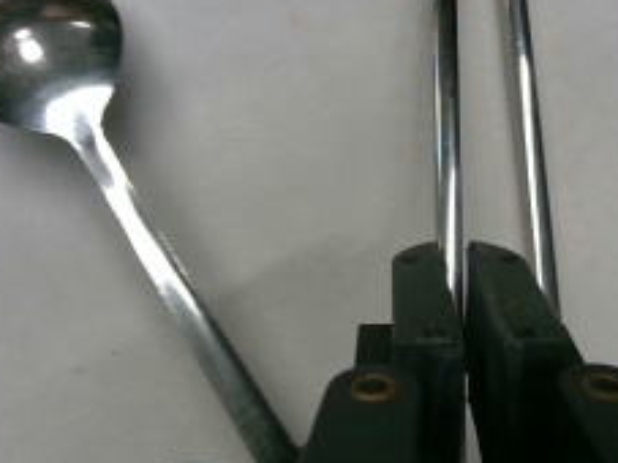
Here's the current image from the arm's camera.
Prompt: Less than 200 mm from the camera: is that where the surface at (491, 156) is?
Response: yep

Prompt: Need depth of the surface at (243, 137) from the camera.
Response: about 138 mm

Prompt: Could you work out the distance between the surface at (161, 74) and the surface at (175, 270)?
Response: about 47 mm

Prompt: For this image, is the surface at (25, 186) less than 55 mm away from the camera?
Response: nope

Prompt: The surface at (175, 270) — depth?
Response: about 127 mm

